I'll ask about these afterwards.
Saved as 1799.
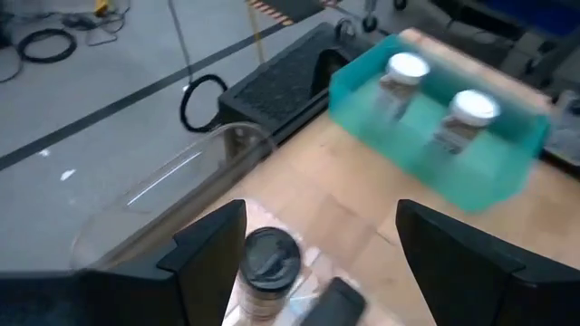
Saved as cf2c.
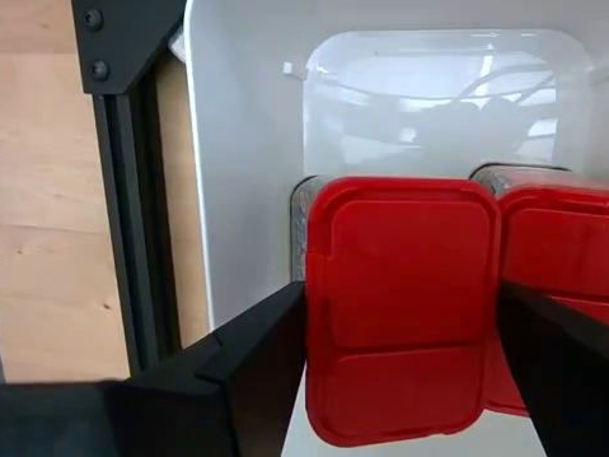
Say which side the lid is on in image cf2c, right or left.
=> right
